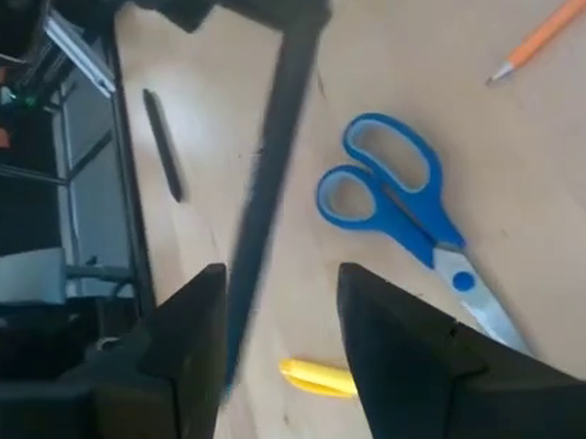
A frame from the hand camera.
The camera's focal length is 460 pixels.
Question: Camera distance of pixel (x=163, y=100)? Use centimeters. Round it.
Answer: 45 centimeters

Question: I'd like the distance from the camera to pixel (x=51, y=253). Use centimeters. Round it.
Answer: 76 centimeters

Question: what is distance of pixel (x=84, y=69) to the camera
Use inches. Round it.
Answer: 20 inches

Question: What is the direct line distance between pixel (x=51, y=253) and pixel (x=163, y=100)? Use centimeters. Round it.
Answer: 46 centimeters

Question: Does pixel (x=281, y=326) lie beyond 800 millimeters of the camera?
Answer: no

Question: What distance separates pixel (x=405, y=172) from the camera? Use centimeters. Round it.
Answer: 28 centimeters

